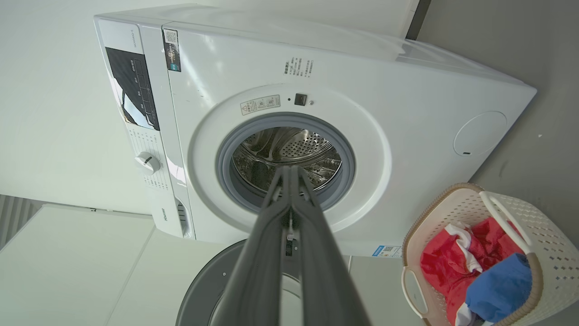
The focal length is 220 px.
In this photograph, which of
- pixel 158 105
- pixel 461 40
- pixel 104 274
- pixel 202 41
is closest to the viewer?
pixel 202 41

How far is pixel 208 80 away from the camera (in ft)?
1.306

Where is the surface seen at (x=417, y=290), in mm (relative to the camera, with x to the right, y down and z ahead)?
(310, 317, 522)

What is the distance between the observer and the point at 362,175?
553 mm

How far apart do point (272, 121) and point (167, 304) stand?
1.174 meters

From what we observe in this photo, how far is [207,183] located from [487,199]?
57.5 cm

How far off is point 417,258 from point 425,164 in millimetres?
252

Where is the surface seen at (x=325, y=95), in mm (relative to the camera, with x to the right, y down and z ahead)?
(72, -122, 430)

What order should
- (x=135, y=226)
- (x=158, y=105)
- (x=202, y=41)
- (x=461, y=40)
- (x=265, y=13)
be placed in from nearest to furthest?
(x=202, y=41), (x=158, y=105), (x=461, y=40), (x=265, y=13), (x=135, y=226)

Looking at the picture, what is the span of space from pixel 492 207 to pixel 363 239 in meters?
0.400

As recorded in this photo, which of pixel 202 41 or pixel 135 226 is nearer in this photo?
pixel 202 41

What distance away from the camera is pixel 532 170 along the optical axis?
1.423ft

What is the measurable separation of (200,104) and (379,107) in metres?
0.342

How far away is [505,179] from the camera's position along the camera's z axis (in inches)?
19.21

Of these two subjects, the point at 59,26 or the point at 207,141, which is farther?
the point at 59,26

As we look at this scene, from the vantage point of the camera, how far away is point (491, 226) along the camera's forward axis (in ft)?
1.503

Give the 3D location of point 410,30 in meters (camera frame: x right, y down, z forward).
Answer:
(0.484, -0.505, 0.866)

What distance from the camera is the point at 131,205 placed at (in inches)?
58.41

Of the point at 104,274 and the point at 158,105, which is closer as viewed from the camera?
the point at 158,105

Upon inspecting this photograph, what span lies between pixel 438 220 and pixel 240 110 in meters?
0.524

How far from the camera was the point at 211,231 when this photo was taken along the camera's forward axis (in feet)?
2.203

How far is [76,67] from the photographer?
93.6 centimetres

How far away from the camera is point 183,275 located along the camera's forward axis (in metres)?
1.226
